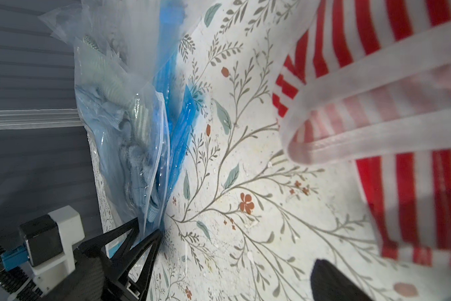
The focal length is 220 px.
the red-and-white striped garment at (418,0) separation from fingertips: 12.2 centimetres
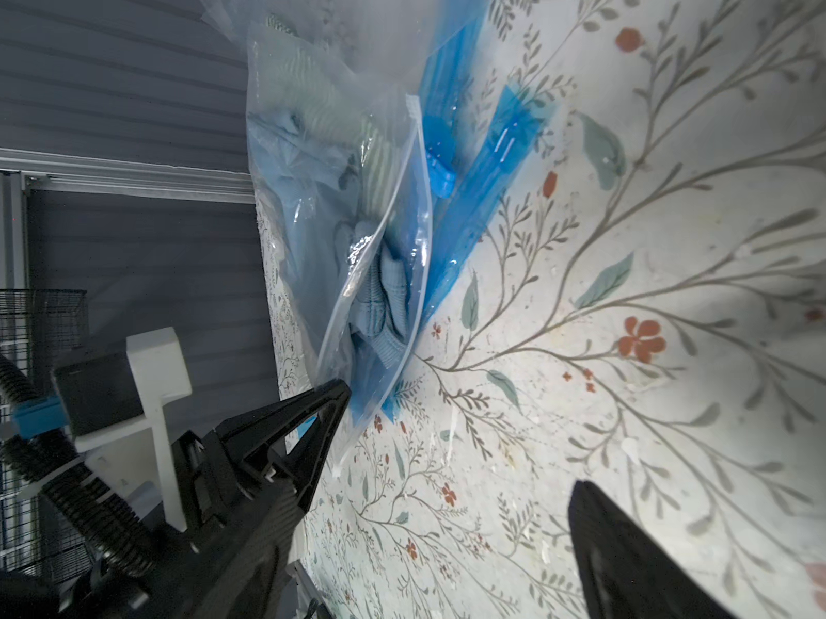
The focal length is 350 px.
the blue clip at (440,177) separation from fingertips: 14.7 centimetres
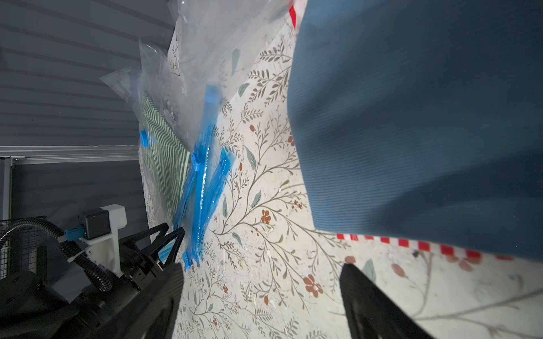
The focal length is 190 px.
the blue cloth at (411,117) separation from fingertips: 10.3 centimetres
